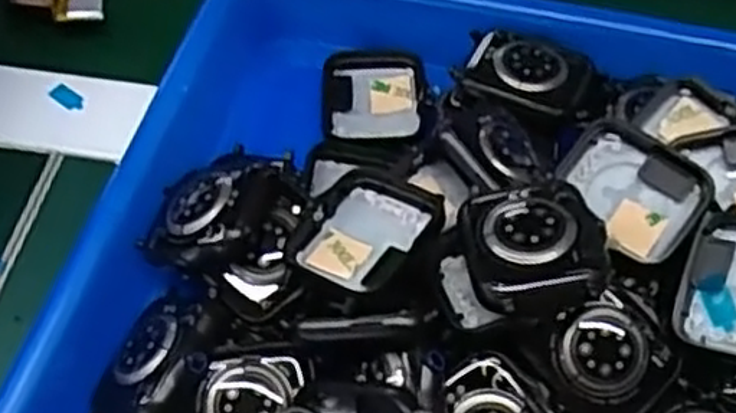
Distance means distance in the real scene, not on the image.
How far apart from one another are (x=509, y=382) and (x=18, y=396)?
0.136m

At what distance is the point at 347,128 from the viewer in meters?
0.334

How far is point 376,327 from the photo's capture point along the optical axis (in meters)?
0.260

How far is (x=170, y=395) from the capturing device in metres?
0.264

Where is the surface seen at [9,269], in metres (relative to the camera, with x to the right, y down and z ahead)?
(-0.127, 0.023, 0.340)

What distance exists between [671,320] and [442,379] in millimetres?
68

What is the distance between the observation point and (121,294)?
0.293m

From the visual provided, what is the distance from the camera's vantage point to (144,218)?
0.303 m

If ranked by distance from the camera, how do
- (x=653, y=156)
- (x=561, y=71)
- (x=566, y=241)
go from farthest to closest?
(x=561, y=71), (x=653, y=156), (x=566, y=241)

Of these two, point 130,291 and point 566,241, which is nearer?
point 566,241

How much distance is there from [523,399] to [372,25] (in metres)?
0.159

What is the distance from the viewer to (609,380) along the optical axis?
0.861 feet

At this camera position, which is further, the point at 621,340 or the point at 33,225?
the point at 33,225

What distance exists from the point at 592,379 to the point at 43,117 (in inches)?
10.44

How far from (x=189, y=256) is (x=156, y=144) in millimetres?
50

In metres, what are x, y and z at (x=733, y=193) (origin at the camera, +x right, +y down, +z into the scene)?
(0.112, -0.004, 0.295)

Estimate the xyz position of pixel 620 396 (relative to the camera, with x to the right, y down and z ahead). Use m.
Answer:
(0.069, 0.052, 0.263)

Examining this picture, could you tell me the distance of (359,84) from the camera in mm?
350

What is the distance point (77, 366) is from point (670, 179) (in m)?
0.184

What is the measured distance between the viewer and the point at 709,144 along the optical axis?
0.299 meters

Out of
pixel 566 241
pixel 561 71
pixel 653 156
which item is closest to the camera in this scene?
pixel 566 241

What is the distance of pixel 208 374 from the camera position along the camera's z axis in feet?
0.886

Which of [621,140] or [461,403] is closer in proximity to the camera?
[461,403]
